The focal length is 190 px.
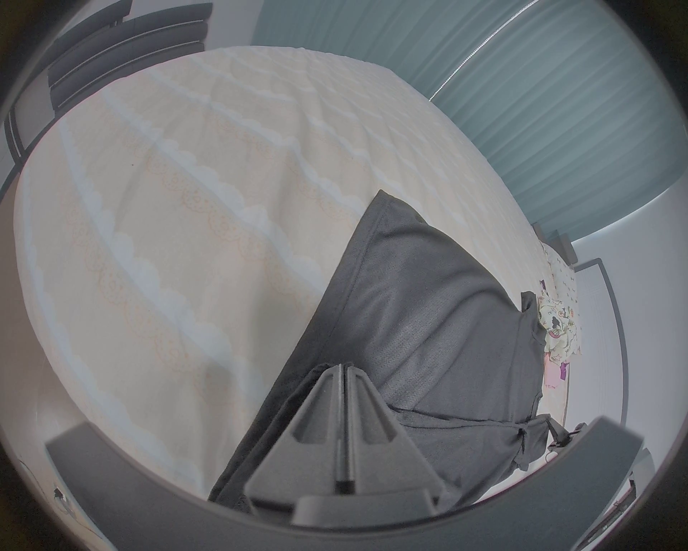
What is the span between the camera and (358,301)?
0.427 feet

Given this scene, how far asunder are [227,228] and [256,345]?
0.076 metres

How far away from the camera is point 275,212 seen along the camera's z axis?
0.126 metres

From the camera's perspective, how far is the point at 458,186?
31.8 cm

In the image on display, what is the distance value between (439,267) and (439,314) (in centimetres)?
5.0

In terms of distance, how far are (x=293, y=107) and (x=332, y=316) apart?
9.64 inches

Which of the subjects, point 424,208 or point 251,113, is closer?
point 251,113

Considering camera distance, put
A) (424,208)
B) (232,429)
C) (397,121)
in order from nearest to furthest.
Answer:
1. (232,429)
2. (424,208)
3. (397,121)

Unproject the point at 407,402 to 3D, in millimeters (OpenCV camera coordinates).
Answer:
(46, 91, 112)

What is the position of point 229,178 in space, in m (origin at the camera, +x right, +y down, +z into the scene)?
(-0.085, -0.073, 0.117)

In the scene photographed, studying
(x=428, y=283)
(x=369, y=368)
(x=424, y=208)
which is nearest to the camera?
(x=369, y=368)

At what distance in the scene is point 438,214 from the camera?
0.231 meters

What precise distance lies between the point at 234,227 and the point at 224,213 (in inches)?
0.52

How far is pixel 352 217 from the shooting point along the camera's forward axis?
0.521 ft

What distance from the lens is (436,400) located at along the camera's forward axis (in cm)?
12.7

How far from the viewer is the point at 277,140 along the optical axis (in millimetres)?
147

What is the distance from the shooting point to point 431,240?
0.178 metres

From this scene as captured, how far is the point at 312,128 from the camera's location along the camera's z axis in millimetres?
175

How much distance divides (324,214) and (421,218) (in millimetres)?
105

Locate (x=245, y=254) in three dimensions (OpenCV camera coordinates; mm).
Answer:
(-61, -13, 108)

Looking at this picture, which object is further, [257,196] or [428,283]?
[428,283]

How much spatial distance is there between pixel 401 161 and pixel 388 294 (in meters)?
0.208

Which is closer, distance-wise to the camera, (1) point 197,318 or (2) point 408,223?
(1) point 197,318
